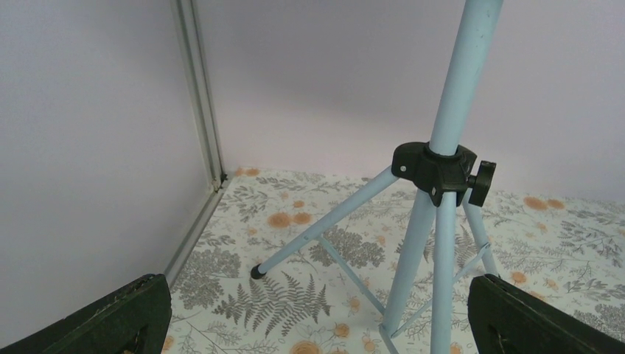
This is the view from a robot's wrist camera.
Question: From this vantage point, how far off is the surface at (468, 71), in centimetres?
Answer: 19.2 centimetres or so.

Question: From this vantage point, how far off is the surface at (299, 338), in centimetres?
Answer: 39.7 centimetres or so.

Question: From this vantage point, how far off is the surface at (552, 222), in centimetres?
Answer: 57.4 centimetres or so.

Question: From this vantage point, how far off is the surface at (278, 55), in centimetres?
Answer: 54.9 centimetres or so.

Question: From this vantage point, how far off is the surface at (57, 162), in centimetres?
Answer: 31.8 centimetres or so.

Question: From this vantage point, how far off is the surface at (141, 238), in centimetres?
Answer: 46.6 centimetres or so.

